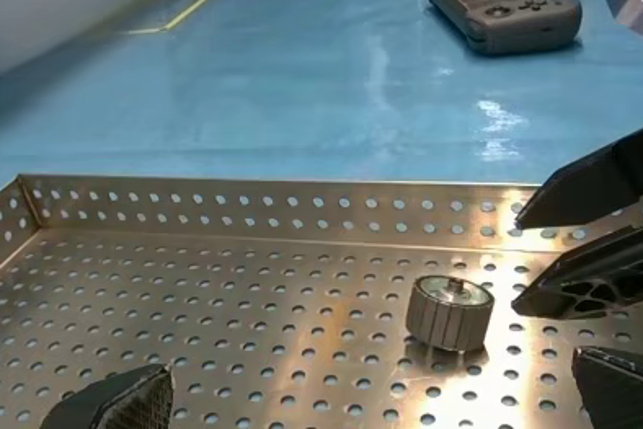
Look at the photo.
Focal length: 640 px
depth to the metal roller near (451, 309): 251 millimetres
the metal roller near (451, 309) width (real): 32 millimetres
